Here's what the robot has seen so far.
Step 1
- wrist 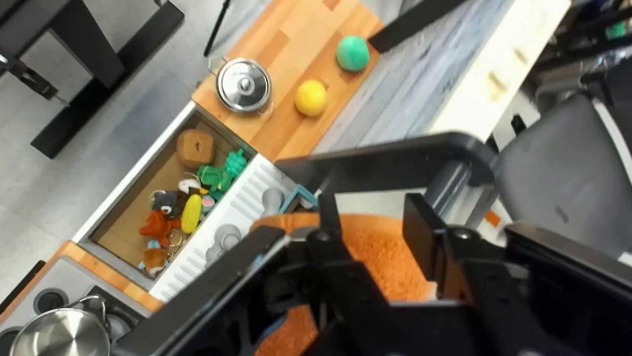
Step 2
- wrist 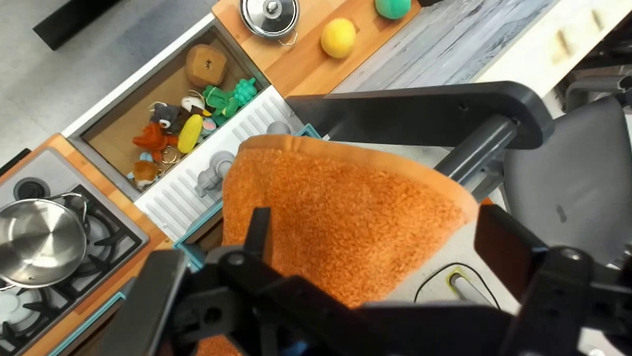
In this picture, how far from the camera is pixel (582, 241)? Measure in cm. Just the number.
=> 114.3
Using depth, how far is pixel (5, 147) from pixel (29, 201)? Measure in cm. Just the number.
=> 67.8
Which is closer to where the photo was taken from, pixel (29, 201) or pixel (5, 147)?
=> pixel (29, 201)
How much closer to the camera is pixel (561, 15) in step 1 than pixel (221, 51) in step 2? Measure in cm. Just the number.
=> 35.2
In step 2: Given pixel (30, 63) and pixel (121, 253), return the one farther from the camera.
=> pixel (30, 63)
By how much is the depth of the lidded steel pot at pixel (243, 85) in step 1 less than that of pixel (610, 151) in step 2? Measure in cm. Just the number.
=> 42.8
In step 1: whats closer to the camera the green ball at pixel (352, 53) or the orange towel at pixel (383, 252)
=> orange towel
